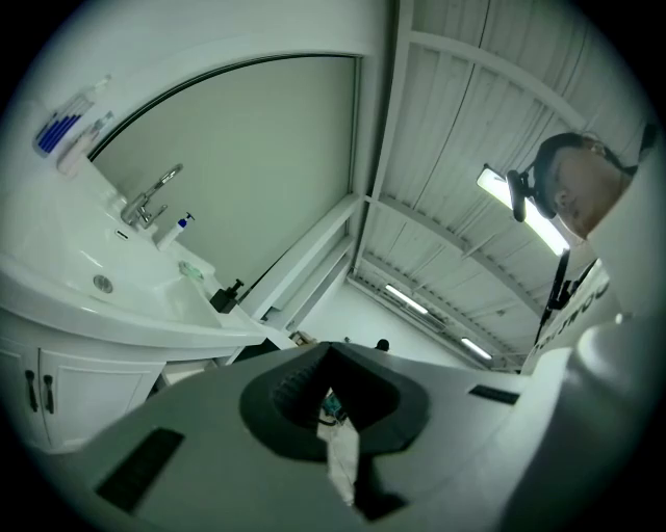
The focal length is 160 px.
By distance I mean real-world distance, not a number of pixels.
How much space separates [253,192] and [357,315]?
13.190ft

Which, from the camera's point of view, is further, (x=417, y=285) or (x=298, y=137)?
(x=417, y=285)

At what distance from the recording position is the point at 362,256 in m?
3.637

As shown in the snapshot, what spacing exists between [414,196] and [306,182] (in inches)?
57.23

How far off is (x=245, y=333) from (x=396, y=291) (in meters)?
3.657

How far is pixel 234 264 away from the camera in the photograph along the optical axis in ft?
3.785

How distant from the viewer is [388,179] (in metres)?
1.883

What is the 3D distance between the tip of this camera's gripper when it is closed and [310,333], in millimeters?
4299

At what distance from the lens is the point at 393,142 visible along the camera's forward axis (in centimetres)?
143.9

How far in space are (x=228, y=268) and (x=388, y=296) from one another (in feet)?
13.741

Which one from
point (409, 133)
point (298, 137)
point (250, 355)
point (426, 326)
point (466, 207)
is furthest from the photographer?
point (426, 326)

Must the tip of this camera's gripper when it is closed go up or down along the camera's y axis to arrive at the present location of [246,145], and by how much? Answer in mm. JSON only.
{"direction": "up", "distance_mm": 716}

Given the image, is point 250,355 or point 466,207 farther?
point 466,207

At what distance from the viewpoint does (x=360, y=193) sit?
79.39 inches

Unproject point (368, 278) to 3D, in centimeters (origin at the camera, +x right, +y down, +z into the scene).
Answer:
(108.5, 34.7, 439.7)

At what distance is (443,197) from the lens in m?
1.586

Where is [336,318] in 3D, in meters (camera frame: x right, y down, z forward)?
(0.159, 1.428, 4.201)

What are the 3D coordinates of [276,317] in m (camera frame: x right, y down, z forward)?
(-0.879, 0.818, 2.391)

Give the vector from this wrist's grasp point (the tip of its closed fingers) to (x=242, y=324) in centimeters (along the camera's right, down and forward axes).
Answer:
(-34.9, 17.2, 43.4)

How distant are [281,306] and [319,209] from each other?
1.581 m

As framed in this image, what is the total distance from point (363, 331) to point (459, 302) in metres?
2.494

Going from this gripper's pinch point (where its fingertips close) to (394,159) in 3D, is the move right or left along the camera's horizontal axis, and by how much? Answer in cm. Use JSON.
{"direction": "right", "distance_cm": 76.5}

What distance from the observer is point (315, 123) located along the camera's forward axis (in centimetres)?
91.8

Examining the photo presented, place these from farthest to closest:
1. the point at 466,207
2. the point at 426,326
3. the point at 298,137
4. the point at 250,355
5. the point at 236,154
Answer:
the point at 426,326 → the point at 466,207 → the point at 250,355 → the point at 298,137 → the point at 236,154

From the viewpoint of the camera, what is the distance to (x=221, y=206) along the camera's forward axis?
781 millimetres

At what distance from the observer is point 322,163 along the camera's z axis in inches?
51.05

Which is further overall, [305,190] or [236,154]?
[305,190]
